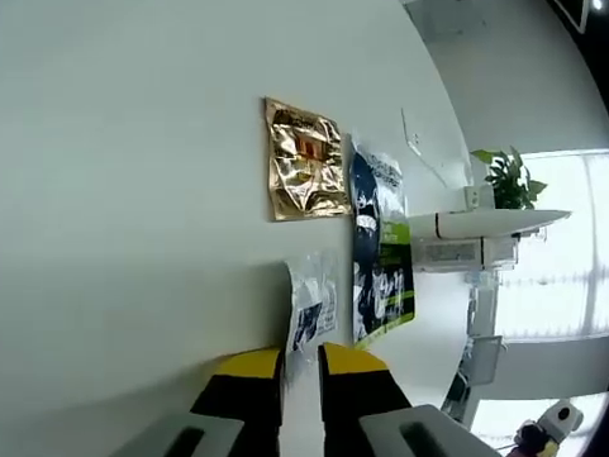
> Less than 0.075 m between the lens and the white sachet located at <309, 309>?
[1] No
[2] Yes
[1]
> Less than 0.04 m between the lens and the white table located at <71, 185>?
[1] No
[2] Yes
[1]
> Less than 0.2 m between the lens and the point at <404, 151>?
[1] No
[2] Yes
[1]
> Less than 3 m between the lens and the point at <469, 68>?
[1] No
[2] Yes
[2]
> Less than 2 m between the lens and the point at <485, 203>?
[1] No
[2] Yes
[2]
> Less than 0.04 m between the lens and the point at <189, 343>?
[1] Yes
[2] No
[2]
